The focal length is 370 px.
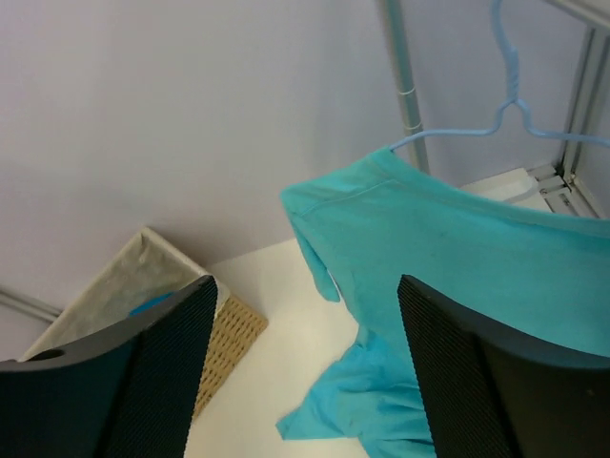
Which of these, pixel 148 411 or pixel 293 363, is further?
pixel 293 363

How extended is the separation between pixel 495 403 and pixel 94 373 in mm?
76

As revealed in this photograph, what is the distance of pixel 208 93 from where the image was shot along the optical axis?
51.2 cm

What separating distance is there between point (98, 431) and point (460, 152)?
0.675 meters

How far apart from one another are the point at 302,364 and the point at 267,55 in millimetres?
482

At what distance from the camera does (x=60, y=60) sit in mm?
459

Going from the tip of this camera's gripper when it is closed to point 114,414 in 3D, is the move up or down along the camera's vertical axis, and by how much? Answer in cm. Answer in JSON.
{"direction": "down", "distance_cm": 1.7}

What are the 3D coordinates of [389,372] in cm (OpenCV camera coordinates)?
(12.3, 21.2, 56.6)

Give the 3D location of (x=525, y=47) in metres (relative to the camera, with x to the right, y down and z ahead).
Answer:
(0.297, -0.254, 0.504)

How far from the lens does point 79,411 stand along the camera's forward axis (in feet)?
0.206

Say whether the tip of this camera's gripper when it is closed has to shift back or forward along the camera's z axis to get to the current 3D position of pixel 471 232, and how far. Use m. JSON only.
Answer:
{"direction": "forward", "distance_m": 0.155}

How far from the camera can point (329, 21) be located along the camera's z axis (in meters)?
0.454

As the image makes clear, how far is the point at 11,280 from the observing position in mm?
809

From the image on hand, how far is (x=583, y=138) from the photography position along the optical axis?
58.7cm

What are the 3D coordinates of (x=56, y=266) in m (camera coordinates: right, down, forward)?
(-0.538, 0.072, 0.789)

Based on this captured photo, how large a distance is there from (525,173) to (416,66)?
32.1 centimetres

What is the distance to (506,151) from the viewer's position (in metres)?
0.654

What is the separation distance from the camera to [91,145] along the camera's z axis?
55.9 cm

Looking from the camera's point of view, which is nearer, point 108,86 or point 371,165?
point 371,165

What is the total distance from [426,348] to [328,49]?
0.458m

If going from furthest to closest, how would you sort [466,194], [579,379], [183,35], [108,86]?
1. [108,86]
2. [183,35]
3. [466,194]
4. [579,379]

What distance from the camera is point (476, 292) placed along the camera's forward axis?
36.0cm

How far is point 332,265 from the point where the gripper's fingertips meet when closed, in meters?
0.300

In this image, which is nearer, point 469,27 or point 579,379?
point 579,379

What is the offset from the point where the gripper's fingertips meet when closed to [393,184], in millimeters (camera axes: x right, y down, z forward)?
(70, -58, 152)

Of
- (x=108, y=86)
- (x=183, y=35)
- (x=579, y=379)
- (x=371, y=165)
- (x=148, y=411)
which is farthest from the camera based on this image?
(x=108, y=86)

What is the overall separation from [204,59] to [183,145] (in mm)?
147
